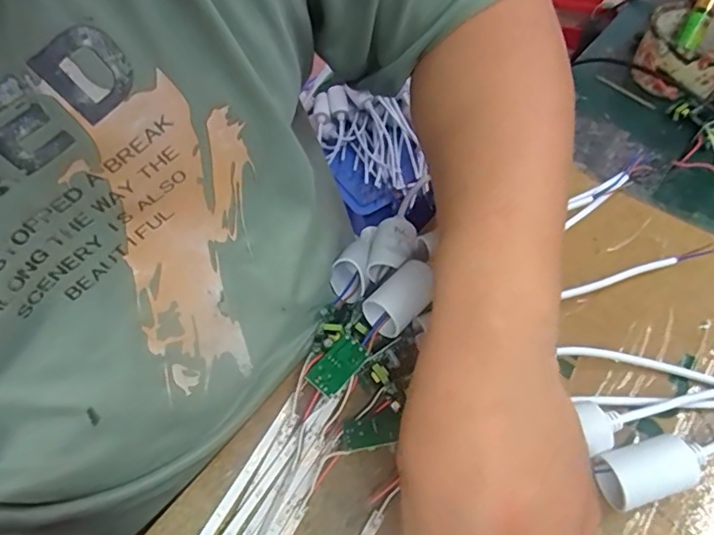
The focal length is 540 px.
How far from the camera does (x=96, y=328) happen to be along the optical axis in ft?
0.86

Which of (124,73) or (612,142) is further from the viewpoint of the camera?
(612,142)

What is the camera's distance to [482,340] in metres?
0.23

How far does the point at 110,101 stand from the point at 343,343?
174 mm

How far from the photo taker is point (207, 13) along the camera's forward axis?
0.21m

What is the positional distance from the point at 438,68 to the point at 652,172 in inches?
8.75

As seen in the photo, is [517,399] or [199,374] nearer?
[517,399]

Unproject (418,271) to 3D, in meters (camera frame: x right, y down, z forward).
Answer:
(0.037, 0.002, 0.320)

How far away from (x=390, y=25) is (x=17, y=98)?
0.19m

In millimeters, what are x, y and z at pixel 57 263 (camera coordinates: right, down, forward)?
(-135, -2, 242)

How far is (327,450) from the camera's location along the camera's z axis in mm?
304

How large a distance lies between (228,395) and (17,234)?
0.13 metres

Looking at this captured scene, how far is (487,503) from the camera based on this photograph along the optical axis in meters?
0.21

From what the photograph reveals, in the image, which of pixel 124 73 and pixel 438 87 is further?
pixel 438 87

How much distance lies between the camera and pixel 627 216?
389 millimetres

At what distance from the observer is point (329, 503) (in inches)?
11.35

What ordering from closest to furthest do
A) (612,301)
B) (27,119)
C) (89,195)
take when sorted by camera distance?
1. (27,119)
2. (89,195)
3. (612,301)

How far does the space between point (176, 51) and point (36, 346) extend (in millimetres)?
151

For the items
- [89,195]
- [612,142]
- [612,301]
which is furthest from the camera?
[612,142]

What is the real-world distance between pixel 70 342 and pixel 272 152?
13.4 cm

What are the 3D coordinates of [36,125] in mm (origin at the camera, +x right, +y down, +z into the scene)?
(-121, -54, 204)

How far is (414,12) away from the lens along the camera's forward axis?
286 mm

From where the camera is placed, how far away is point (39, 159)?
0.21m
